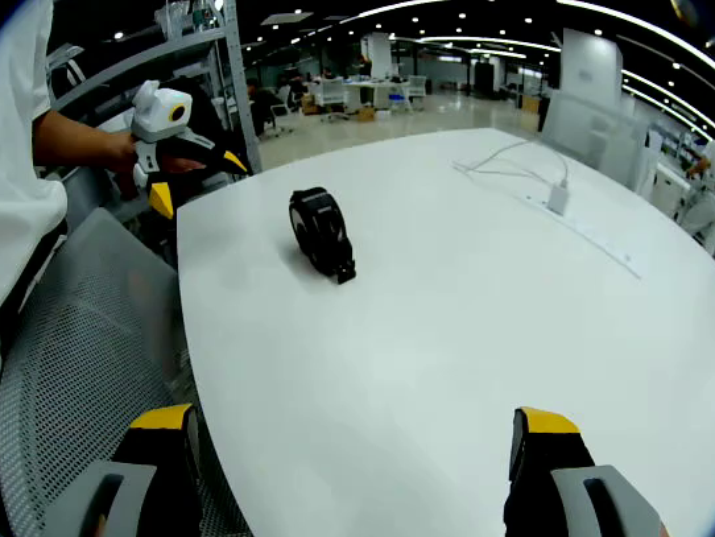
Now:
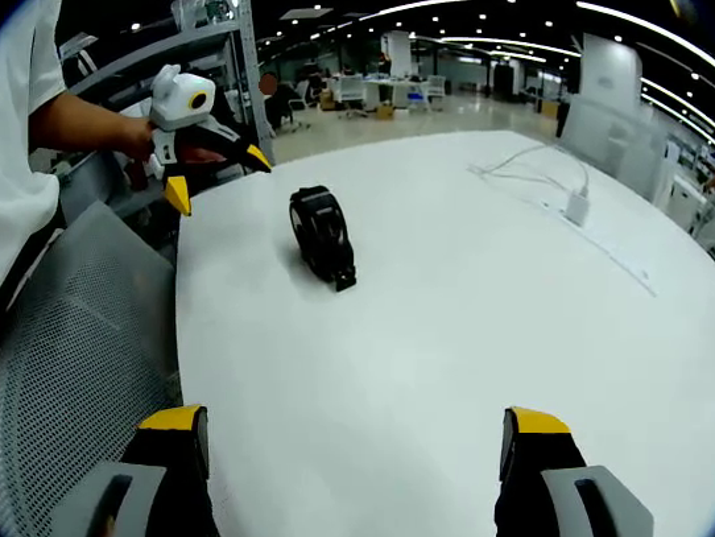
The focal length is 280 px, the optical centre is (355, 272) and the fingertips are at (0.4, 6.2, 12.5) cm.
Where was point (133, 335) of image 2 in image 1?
[141, 337]
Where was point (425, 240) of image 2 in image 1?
[418, 235]
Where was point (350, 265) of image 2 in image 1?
[349, 260]
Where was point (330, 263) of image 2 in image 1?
[331, 258]
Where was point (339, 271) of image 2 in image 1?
[340, 265]
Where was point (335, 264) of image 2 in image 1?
[336, 259]
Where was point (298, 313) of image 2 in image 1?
[299, 310]
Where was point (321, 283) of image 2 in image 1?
[322, 277]
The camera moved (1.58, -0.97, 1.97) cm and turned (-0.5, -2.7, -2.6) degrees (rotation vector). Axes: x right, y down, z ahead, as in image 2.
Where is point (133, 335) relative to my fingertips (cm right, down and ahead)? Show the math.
In image 1: (141, 337)
Lens distortion: too large to triangulate
Estimated depth ~ 22.6 cm
Right of the camera ~ -23.9 cm
Down from the camera ~ 6.8 cm
Offset = (right, down, depth) - fingertips = (-23.9, 6.8, 22.6) - (0.4, 6.2, 12.5) = (-24.3, 0.6, 10.1) cm
Between the fingers? no
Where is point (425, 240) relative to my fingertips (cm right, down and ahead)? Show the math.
In image 1: (418, 235)
Lens distortion: small
With the camera's turn undone = (418, 235) rotated by (0.5, 2.7, 2.6) degrees = (434, 235)
Parallax in x = 434 - 425 = 9 px, too small to triangulate
Estimated depth ~ 32.7 cm
Right of the camera = (x - centre x) * depth / focal length = (425 - 355) * 32.7 / 280 = 8.2 cm
Down from the camera = (y - centre y) * depth / focal length = (240 - 272) * 32.7 / 280 = -3.7 cm
Offset = (right, down, depth) - fingertips = (8.2, -3.7, 32.7) - (0.4, 6.2, 12.5) = (7.8, -9.9, 20.2) cm
Between the fingers? no
